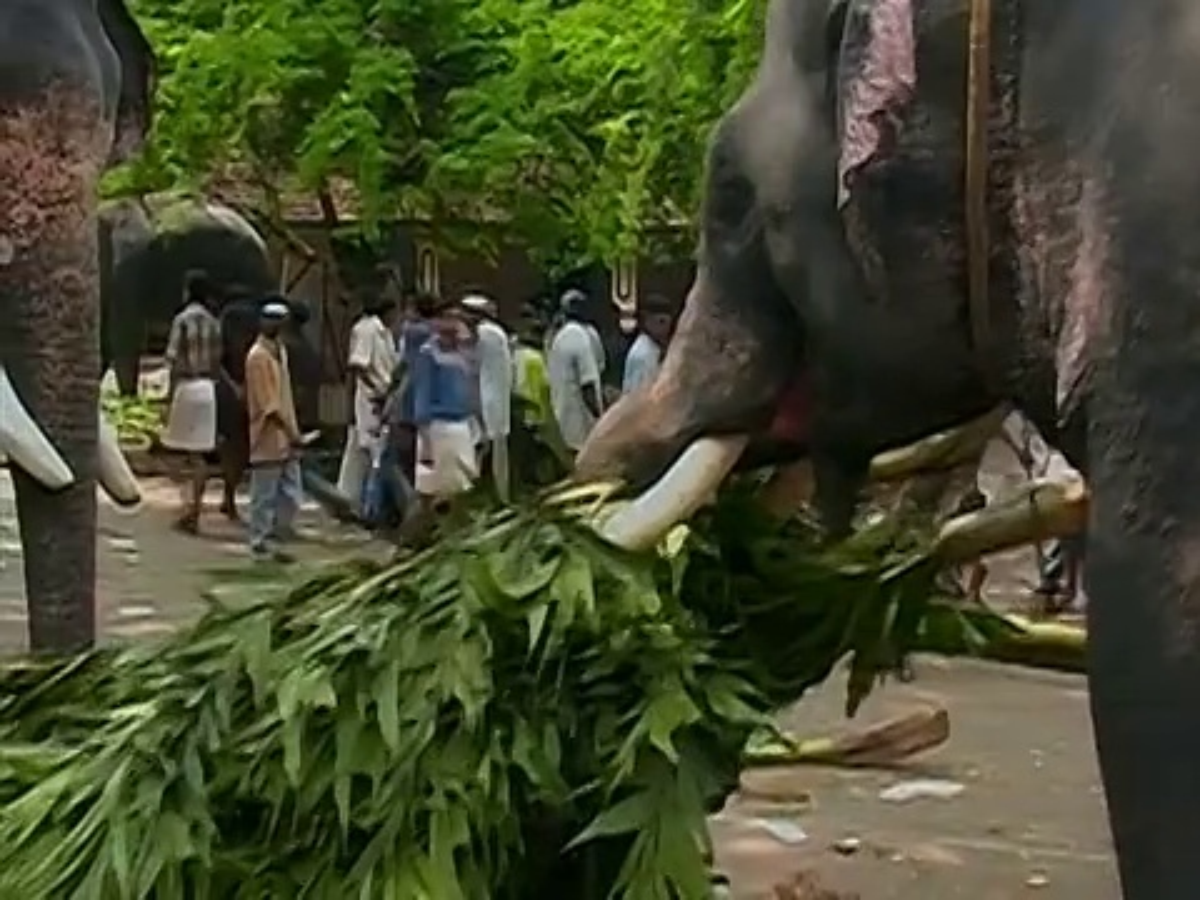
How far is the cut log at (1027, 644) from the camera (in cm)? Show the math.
Edges: (982, 651), (1088, 665)
True span ≈ 17.1 cm
Span in pixels = √((1088 − 982)² + (665 − 651)²) = 107 px
Focal length ≈ 2600 px
Depth = focal length × true span ÷ span in pixels = 2600 × 17.1 ÷ 107 = 415.5 cm
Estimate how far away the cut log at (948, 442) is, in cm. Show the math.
Edges: (868, 472), (1008, 415)
True span ≈ 23.1 cm
Span in pixels = √((1008 − 868)² + (472 − 415)²) = 151 px
Depth = focal length × true span ÷ span in pixels = 2600 × 23.1 ÷ 151 = 397.7 cm
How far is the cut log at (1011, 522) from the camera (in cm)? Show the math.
Edges: (935, 539), (1089, 500)
True span ≈ 22.4 cm
Span in pixels = √((1089 − 935)² + (539 − 500)²) = 159 px
Depth = focal length × true span ÷ span in pixels = 2600 × 22.4 ÷ 159 = 366.3 cm
